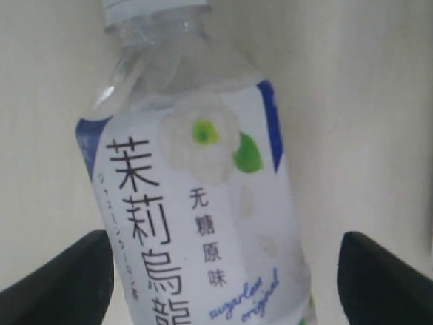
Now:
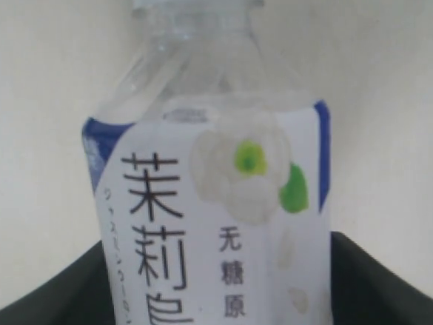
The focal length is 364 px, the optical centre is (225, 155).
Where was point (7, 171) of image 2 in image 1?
out of view
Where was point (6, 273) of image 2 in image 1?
out of view
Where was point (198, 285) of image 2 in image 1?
moved
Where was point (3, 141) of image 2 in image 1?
out of view
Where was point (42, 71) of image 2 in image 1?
out of view
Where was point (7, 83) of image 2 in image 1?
out of view
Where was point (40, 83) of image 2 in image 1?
out of view
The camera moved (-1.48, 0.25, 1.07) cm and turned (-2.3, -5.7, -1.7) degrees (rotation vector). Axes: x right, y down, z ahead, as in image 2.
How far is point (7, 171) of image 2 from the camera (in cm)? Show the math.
Match in image 1: out of view, so can't triangulate
Depth ≈ 16.1 cm
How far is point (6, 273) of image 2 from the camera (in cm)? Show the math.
Match in image 1: out of view, so can't triangulate
Depth ≈ 18.3 cm
